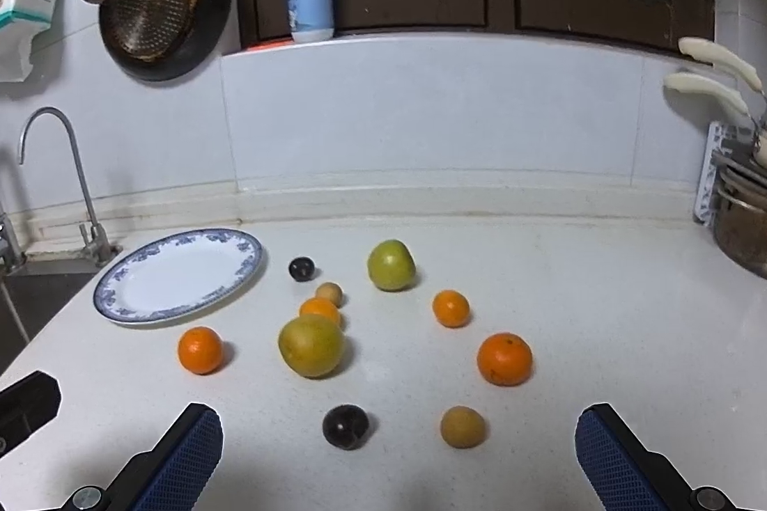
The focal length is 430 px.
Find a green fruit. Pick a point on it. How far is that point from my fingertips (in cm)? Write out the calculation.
Where the fingertips would meet: at (402, 397), depth: about 12.9 cm
Green fruit: at (391, 266), depth: about 41.4 cm
Ahead = object depth - fingertip depth = 41.4 - 12.9 = 28.5 cm
Right of the fingertips: about -0.8 cm
Down from the fingertips: about -4.8 cm
Distance = sqrt(ahead^2 + right^2 + down^2) = sqrt(28.5^2 + (-0.8)^2 + (-4.8)^2) = 28.9 cm
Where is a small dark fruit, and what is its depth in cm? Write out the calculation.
Position in the image: (348, 423)
Edges: (325, 415), (364, 436)
Size in the image = sqrt((364 - 325)^2 + (436 - 415)^2) = 44 px
True size: about 2.9 cm
Distance from the camera = focal length * true size / size in the image = 430 * 2.9 / 44 = 28.3 cm
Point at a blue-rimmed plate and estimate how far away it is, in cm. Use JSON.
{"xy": [177, 275], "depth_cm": 48.2}
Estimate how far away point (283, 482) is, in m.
0.25
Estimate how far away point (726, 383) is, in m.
0.28
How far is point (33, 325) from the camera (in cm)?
59.1
